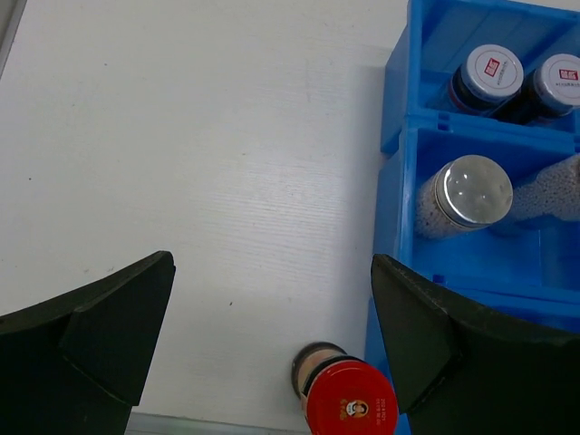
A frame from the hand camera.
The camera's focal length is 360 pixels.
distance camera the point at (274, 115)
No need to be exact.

Estimated at 44 cm.

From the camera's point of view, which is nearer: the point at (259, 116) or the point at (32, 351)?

The nearer one is the point at (32, 351).

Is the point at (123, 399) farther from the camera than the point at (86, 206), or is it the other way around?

The point at (86, 206) is further away.

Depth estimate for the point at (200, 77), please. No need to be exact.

The depth is 44 cm.

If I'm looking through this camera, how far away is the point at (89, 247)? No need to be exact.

Its depth is about 39 cm.

